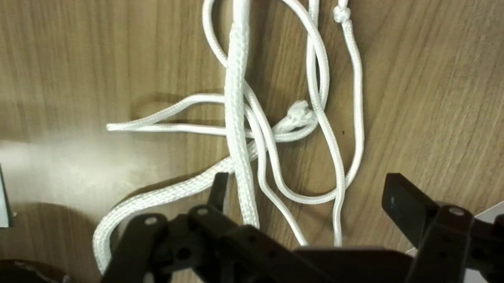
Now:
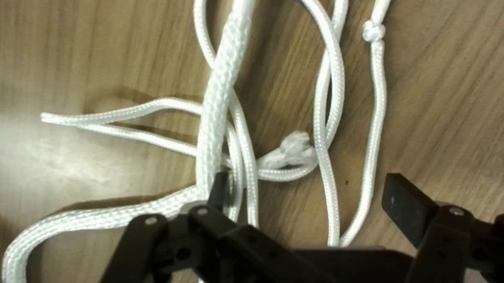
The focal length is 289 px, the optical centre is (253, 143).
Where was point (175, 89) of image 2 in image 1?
[199, 86]
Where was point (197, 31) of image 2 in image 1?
[209, 40]
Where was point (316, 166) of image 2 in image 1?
[317, 124]
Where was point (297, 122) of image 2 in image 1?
[297, 93]
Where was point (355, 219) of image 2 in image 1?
[354, 160]
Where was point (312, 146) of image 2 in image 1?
[311, 109]
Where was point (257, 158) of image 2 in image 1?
[272, 127]
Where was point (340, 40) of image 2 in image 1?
[318, 25]
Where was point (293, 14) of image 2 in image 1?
[279, 12]
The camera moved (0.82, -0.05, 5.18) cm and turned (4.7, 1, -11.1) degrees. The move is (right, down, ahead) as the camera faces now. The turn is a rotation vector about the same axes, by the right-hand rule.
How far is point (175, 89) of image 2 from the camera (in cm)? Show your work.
Same point in image 1: (199, 86)
Lens distortion: small
Corrected for the turn = (199, 86) rotated by (-4.7, -1, 11.1) degrees = (204, 100)
Shift in x = 204 - 175 = 29 px
Pixels from centre = 204 - 253 = -49 px
Depth = (focal length * move right - pixels from centre * move ahead) / shift = (289 * 0.82 - (-49) * 5.18) / 29 = (236.98 - (-253.82)) / 29 = 490.8 / 29 = 16.9 cm
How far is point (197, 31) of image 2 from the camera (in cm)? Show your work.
Same point in image 1: (209, 40)
Lens distortion: small
Corrected for the turn = (209, 40) rotated by (-4.7, -1, 11.1) degrees = (223, 59)
Shift in y = 59 - 31 = 28 px
Pixels from centre = 59 - 143 = -84 px
Depth = (focal length * move down - pixels from centre * move ahead) / shift = (289 * (-0.05) - (-84) * 5.18) / 28 = (-14.45 - (-435.12)) / 28 = 420.67 / 28 = 15.0 cm
